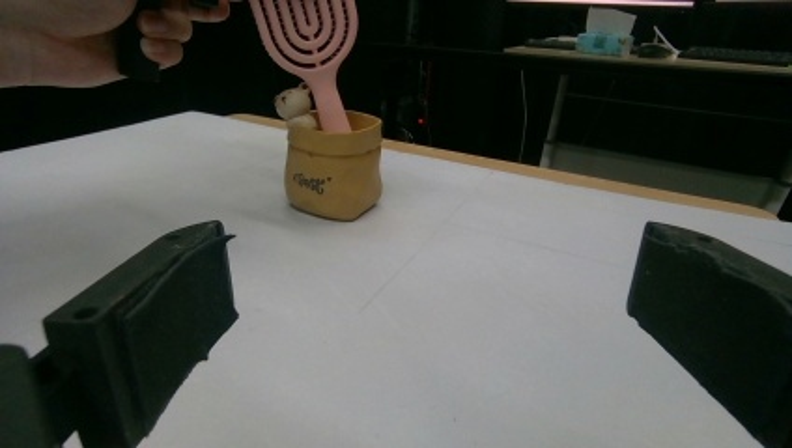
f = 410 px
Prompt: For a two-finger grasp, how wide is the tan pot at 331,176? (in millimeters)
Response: 76mm

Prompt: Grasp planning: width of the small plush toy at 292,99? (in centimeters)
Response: 2.8cm

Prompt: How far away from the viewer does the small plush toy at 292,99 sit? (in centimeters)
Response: 31.2cm

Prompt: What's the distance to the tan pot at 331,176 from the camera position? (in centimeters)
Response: 32.0cm

